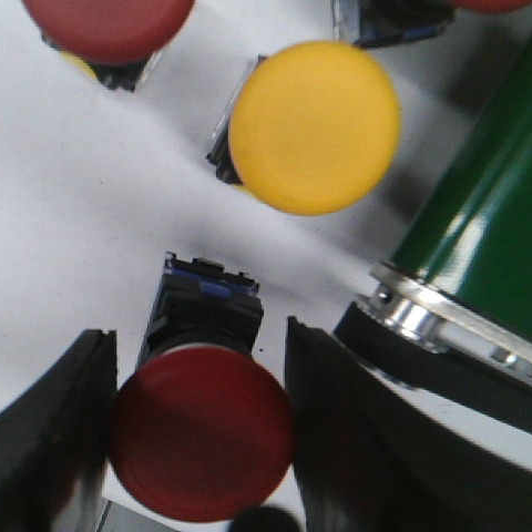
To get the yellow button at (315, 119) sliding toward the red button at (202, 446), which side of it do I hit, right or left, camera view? right
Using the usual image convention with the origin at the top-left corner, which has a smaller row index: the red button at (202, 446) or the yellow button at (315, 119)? the yellow button
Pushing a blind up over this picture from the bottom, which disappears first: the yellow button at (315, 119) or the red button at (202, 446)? the red button
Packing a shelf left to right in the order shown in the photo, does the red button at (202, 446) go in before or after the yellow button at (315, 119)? before
